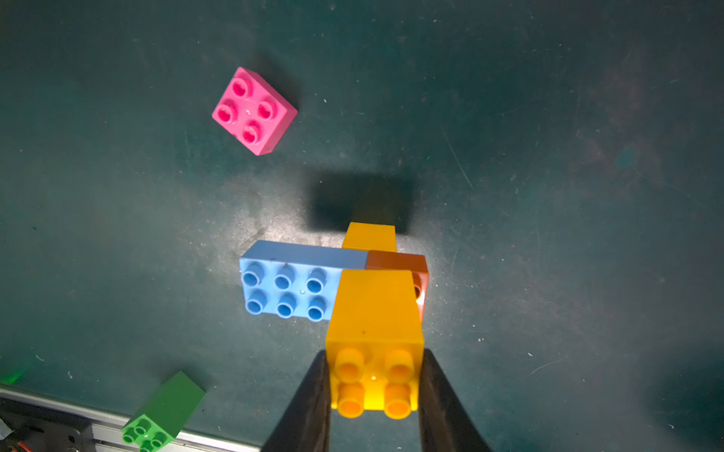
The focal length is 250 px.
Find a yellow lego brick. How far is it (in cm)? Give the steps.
Pixel: (375, 341)
Opposite edges: (325, 344), (424, 344)
Size in pixels = 424 − 325 = 99 px
True size ≈ 3.2 cm
Depth = focal length × true size / size in pixels = 250 × 3.2 / 99 = 8.1 cm
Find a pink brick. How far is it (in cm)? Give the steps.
Pixel: (252, 112)
Opposite edges: (233, 135), (273, 89)
Size in pixels = √((273 − 233)² + (135 − 89)²) = 61 px
True size ≈ 3.4 cm
Depth = focal length × true size / size in pixels = 250 × 3.4 / 61 = 13.9 cm
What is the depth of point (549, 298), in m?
0.193
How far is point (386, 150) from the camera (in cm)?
16.7
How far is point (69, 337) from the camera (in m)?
0.231
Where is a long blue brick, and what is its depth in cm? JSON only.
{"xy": [290, 275], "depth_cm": 12.7}
